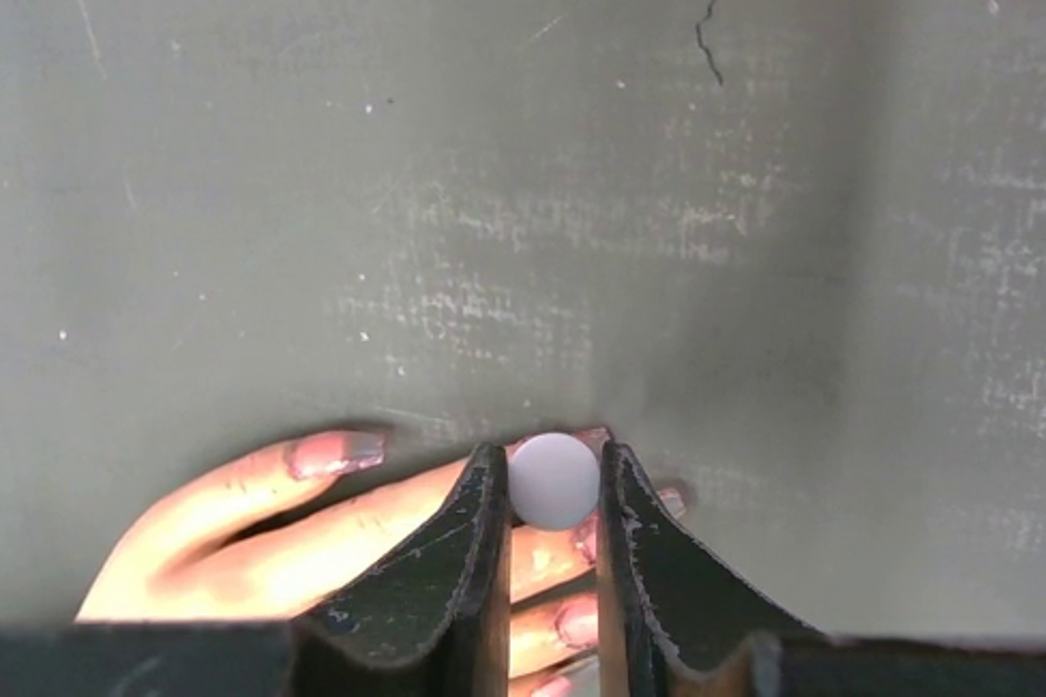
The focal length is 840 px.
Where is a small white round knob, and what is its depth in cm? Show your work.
Position in the image: (551, 481)
Edges: (554, 434), (554, 530)
Apparent size = 530 - 434 = 96 px
Real size ≈ 1.6 cm
Distance = focal length × real size / apparent size = 840 × 1.6 / 96 = 14.0 cm
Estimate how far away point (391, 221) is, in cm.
18.9
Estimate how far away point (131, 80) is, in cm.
20.4
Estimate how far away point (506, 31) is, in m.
0.17
